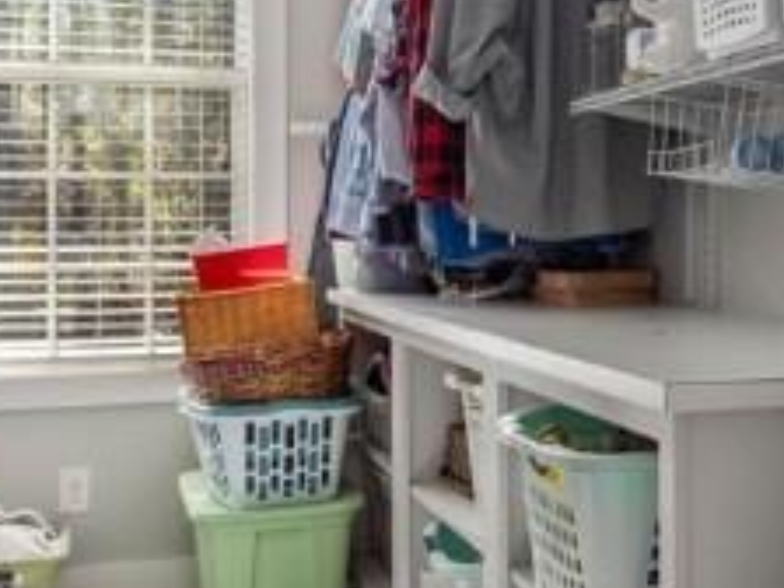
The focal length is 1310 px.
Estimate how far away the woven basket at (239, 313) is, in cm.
320.6
